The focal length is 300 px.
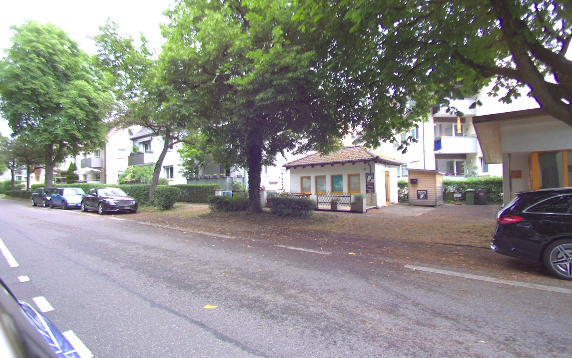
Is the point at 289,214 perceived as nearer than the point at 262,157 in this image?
Yes

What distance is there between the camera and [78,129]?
2682 centimetres

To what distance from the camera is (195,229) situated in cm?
1020

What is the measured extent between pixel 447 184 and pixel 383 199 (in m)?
5.03

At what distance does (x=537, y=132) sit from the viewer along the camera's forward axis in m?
11.0

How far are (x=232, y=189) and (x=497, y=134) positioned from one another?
16.3 metres

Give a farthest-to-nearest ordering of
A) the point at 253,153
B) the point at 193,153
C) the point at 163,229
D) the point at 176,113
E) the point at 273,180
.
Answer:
1. the point at 273,180
2. the point at 193,153
3. the point at 253,153
4. the point at 176,113
5. the point at 163,229

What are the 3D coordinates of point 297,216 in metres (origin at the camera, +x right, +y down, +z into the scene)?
(0.60, 1.44, 11.41)

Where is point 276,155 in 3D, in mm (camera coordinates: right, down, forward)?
(-285, -1145, 15450)

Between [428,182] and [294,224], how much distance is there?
10.6 meters

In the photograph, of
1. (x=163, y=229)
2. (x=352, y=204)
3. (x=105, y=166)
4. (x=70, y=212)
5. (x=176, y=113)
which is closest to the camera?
(x=163, y=229)

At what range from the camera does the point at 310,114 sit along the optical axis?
1205cm

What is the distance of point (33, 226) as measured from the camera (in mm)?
11450

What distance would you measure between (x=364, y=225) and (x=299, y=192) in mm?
9885

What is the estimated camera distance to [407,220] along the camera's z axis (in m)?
11.9

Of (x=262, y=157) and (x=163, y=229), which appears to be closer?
(x=163, y=229)

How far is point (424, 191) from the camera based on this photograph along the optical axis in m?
17.5

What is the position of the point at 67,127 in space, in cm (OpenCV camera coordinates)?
(-1874, -431, 2604)

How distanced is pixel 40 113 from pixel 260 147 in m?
25.1

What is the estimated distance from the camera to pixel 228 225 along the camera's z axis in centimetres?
1145

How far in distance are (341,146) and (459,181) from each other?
29.9 feet

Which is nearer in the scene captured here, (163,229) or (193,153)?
(163,229)

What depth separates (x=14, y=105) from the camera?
24.9 m
